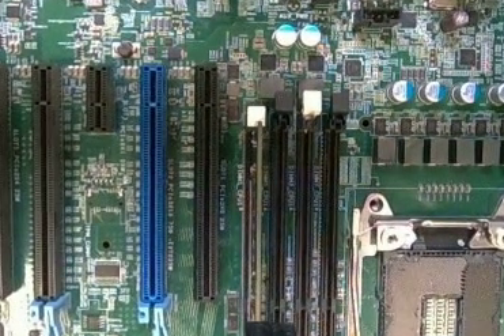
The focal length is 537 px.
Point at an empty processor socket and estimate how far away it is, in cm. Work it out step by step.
Location: (441, 303)
Edge pixels: (379, 314), (500, 321)
Apparent span = √((500 - 379)² + (321 - 314)²) = 121 px
Actual span ≈ 5.0 cm
Distance from the camera = focal length · actual span / apparent span = 537 · 5.0 / 121 = 22.2 cm
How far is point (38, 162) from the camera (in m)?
0.205
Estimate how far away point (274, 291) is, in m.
0.213
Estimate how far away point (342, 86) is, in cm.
21.1
